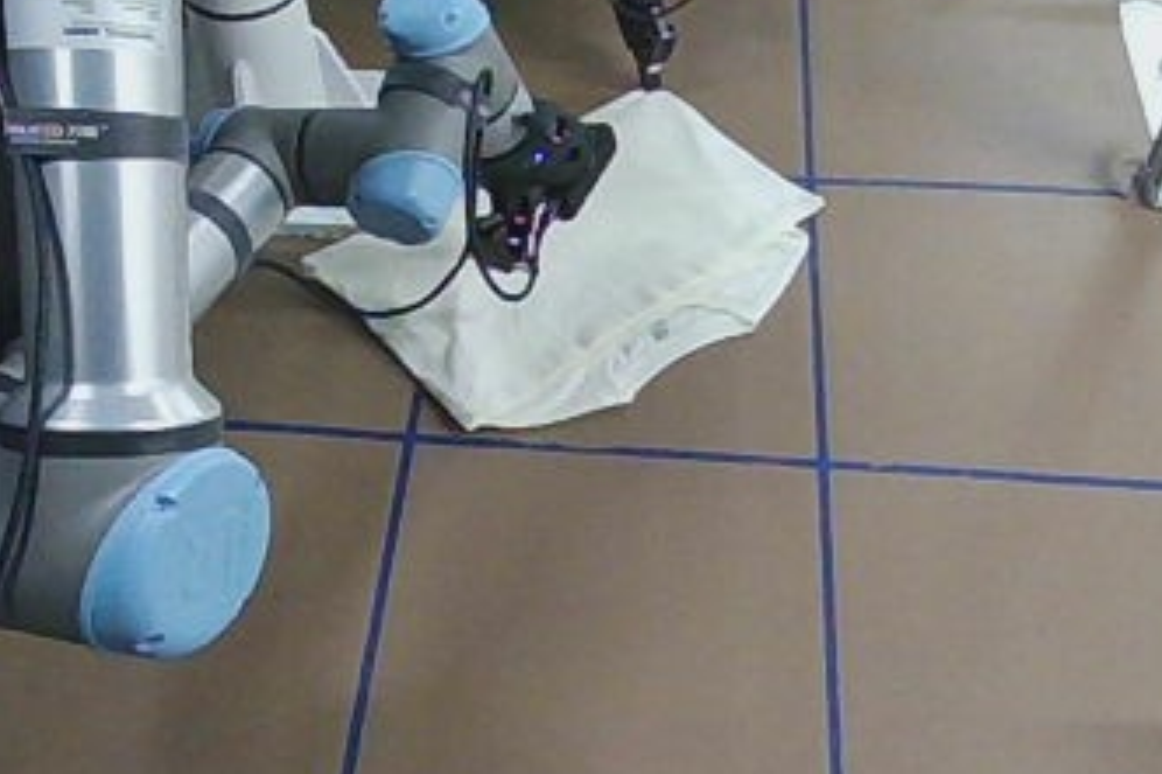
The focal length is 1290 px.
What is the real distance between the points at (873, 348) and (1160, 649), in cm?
40.0
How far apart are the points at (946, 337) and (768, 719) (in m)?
0.477
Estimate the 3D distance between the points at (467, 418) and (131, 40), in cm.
64.4
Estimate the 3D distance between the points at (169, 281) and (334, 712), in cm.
50.9
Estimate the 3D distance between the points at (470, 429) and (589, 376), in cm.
13.2
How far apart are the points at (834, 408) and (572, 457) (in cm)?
26.5
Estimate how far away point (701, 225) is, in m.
1.405
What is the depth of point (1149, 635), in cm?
112.7
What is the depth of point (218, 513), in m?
0.688
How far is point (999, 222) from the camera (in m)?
1.423
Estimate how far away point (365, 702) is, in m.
1.089
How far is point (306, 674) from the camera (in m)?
1.105
